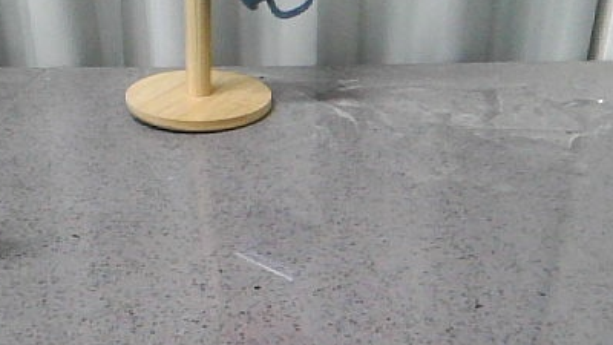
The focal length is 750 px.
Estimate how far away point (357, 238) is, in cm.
45.3
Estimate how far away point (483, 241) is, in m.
0.448
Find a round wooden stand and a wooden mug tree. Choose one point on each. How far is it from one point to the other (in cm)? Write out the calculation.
Round wooden stand: at (160, 101), depth ≈ 64.0 cm
Wooden mug tree: at (193, 98), depth ≈ 64.6 cm
Gap in the image plane ≈ 2.8 cm
Depth gap = 64.6 − 64.0 = 0.6 cm
Distance = √(gap in the image plane² + depth gap²) = √(2.8² + 0.6²) = 2.9 cm
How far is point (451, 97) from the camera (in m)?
0.682
